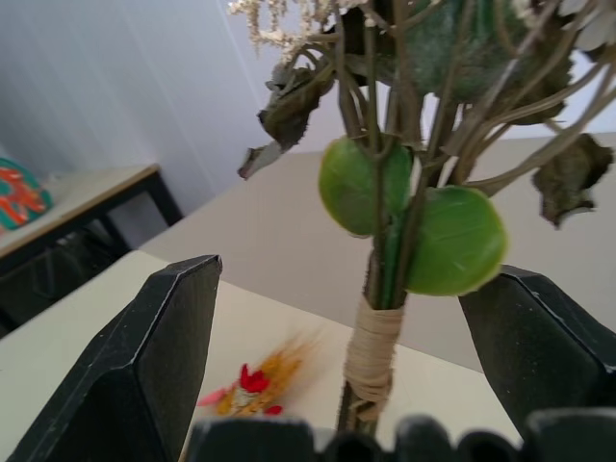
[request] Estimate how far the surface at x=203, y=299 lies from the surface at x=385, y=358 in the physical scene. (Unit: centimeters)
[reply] Best guess: 5.0cm.
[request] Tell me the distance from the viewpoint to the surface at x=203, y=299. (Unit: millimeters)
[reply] Somewhere near 91mm.
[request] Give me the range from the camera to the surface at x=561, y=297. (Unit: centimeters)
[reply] Roughly 7.1cm from the viewpoint.
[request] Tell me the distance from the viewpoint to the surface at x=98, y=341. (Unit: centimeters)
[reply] 6.2cm.
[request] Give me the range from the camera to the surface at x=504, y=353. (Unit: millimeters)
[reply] Approximately 81mm.
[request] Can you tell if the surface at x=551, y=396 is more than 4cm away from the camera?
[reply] Yes.
